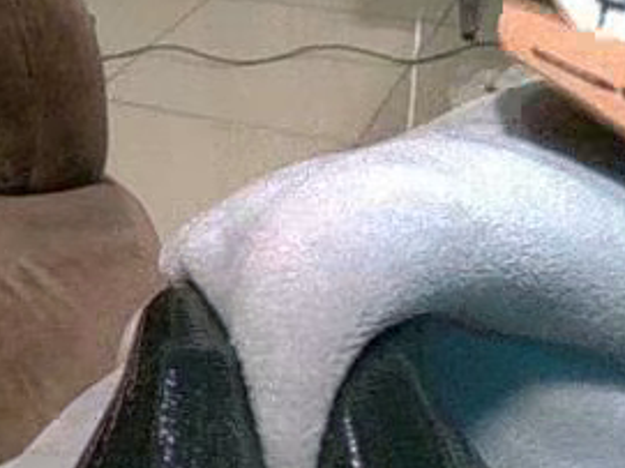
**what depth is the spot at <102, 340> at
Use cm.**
approximately 68.9 centimeters

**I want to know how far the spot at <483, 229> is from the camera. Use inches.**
approximately 3.7 inches

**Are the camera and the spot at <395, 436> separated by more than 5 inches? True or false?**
false

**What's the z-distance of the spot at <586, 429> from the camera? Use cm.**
approximately 10.6 centimeters

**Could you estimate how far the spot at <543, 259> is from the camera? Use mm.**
approximately 98 millimeters

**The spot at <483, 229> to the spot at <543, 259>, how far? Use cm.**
approximately 0.9 centimeters

